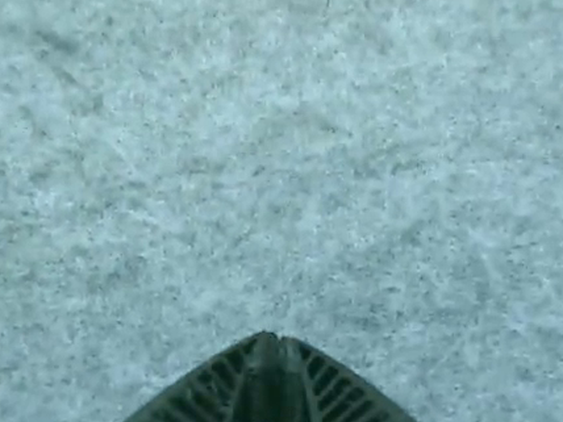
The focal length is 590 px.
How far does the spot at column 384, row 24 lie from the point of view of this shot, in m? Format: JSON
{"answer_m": 0.184}
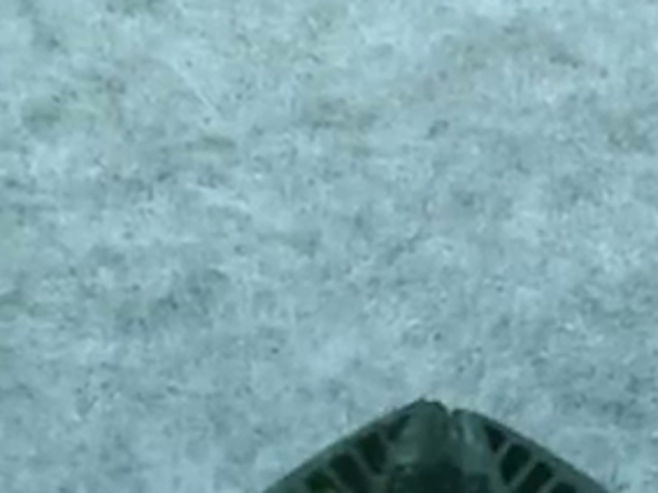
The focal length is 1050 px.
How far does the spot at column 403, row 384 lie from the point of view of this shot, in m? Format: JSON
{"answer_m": 0.155}
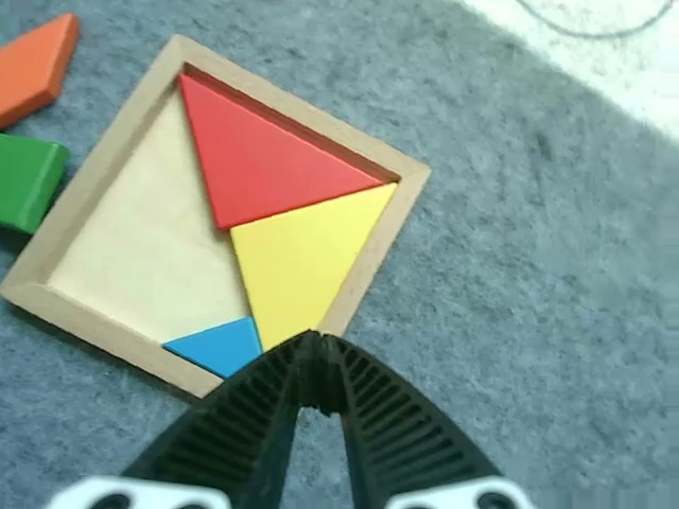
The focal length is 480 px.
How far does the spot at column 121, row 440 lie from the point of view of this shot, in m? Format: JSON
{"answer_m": 0.176}
